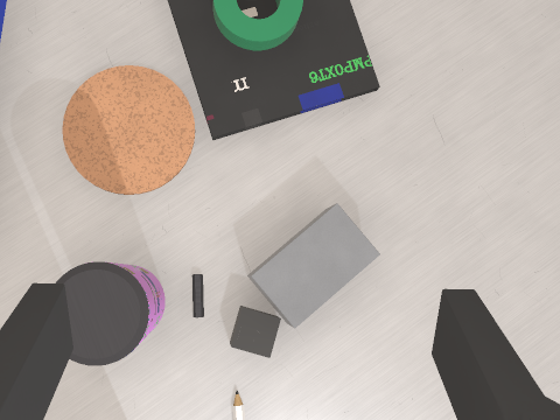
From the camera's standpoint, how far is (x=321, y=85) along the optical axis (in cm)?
46.6

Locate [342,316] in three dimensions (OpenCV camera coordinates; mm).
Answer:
(46, 79, 461)

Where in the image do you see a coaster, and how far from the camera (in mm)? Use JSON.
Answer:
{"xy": [128, 130], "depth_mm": 453}

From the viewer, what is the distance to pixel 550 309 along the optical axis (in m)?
0.480

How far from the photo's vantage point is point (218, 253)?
1.494 ft

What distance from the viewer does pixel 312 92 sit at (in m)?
0.465

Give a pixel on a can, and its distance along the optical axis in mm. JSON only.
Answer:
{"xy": [111, 309], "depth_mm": 313}

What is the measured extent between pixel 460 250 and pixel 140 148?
0.251 m

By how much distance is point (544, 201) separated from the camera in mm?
489

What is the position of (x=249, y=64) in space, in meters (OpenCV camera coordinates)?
(-0.023, -0.108, 0.461)

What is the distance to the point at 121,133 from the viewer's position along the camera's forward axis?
45.2 centimetres

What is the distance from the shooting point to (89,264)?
0.317 meters

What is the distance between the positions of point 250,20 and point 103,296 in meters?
0.233

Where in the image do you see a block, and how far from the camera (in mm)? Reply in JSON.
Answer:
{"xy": [314, 265], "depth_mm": 421}

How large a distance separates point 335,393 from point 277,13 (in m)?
0.278

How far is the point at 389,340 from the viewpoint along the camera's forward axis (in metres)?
0.464

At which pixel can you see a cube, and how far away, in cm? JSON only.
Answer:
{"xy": [254, 331], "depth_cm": 42.5}

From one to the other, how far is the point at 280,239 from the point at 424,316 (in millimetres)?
121
